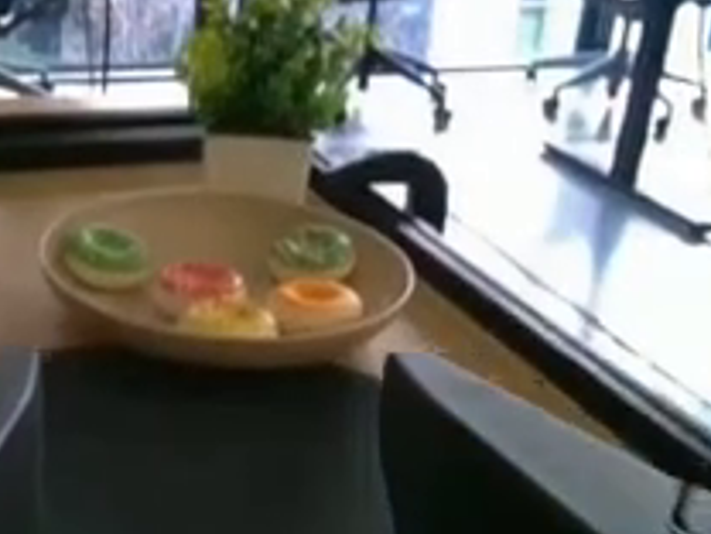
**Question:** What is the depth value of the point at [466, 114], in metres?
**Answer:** 3.829 metres, roughly.

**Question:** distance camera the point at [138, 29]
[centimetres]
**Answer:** Around 318.5 centimetres.

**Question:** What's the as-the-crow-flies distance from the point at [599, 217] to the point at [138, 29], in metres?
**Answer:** 1.419 metres

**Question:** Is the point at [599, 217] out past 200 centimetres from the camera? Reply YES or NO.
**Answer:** YES.

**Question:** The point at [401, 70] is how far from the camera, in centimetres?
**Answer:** 369.8 centimetres or so.

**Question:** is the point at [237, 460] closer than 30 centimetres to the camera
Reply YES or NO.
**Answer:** NO.

